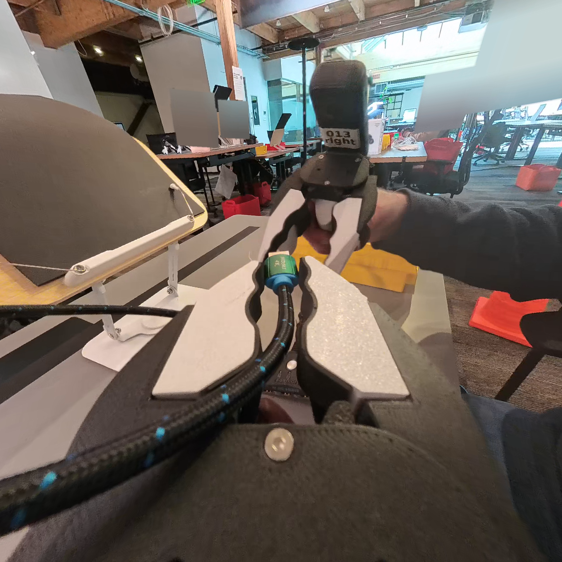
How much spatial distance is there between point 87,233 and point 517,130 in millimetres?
7152

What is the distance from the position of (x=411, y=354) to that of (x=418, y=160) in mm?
1866

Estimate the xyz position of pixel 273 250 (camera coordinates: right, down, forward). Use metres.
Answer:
(-0.008, -0.031, 0.234)

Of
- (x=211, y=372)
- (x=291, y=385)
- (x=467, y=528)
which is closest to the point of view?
(x=467, y=528)

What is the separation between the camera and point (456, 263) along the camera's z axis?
0.33 meters

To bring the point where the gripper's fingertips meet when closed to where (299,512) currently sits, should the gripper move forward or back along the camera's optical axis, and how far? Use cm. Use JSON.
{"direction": "back", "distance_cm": 10.2}

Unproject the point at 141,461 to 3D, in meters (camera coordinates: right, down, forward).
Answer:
(-0.027, 0.035, 0.046)

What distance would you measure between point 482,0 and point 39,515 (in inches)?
293.91

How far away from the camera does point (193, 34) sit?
459.5 cm

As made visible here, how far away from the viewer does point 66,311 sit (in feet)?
0.52

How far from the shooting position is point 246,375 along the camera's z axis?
6.7 centimetres

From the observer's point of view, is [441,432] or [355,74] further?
[355,74]

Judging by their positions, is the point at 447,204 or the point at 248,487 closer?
the point at 248,487

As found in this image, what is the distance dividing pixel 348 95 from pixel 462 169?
266.7cm

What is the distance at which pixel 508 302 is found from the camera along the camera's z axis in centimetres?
116.6

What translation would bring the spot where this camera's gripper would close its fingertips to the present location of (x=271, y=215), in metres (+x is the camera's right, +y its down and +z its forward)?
(-0.010, -0.058, 0.102)

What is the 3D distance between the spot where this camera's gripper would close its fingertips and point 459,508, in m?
0.12

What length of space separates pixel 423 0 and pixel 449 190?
5.69m

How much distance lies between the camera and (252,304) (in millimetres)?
96

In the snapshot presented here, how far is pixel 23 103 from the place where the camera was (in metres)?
0.38

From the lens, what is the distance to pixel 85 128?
15.94 inches

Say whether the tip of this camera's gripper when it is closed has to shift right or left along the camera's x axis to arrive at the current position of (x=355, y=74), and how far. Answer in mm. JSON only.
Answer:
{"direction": "right", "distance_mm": 56}

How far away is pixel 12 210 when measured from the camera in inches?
10.90

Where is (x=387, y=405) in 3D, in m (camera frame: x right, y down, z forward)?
(0.027, 0.032, 0.060)

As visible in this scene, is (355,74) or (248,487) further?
(355,74)

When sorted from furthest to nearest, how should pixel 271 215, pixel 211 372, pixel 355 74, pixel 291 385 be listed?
pixel 291 385 > pixel 271 215 > pixel 355 74 > pixel 211 372

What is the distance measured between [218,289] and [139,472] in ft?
0.21
